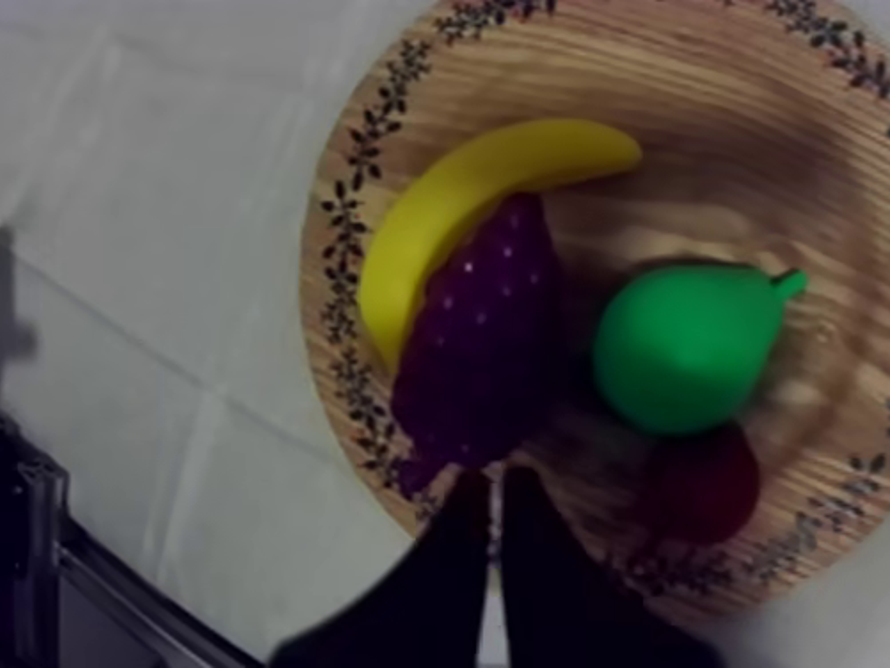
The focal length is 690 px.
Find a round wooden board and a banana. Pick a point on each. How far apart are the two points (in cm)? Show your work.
Round wooden board: pixel (796, 174), depth ≈ 26.9 cm
Banana: pixel (535, 157), depth ≈ 27.0 cm
Offset in the image plane ≈ 11.0 cm
Depth offset = 27.0 - 26.9 = 0.1 cm
Straight-line distance = √(offset in the image plane² + depth offset²) = √(11.0² + 0.1²) = 11.0 cm
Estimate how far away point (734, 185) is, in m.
0.277
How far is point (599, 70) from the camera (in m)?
0.288
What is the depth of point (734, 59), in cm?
27.1
